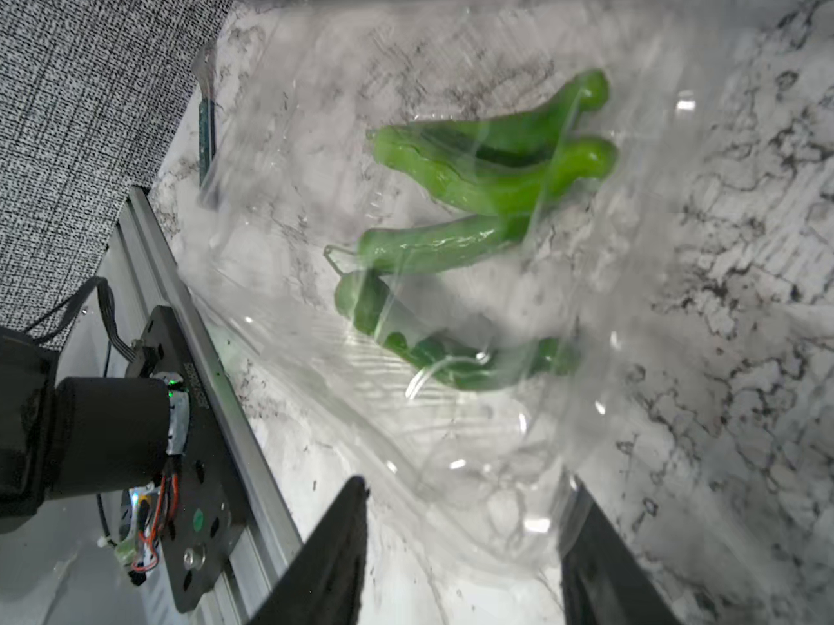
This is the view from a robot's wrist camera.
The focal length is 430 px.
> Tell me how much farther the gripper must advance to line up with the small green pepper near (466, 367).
7.0 cm
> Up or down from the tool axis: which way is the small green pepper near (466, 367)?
down
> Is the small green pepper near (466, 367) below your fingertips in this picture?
no
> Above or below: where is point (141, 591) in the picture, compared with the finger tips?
below
